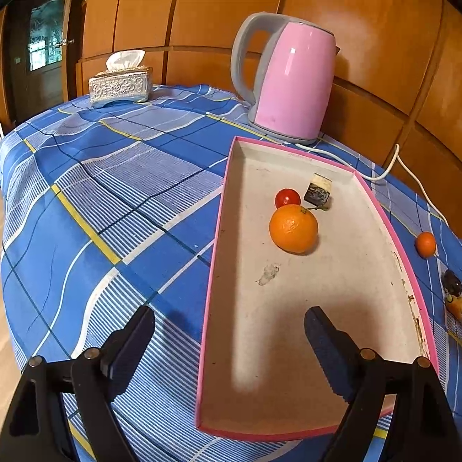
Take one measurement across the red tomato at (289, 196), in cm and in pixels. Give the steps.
Physical span ~ 2.5 cm
Edges: (274, 199), (299, 195)
Apparent span = sqrt((299 - 274)**2 + (199 - 195)**2) = 25 px
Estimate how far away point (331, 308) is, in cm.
15.3
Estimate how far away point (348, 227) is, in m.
0.22
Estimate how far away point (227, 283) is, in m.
0.15
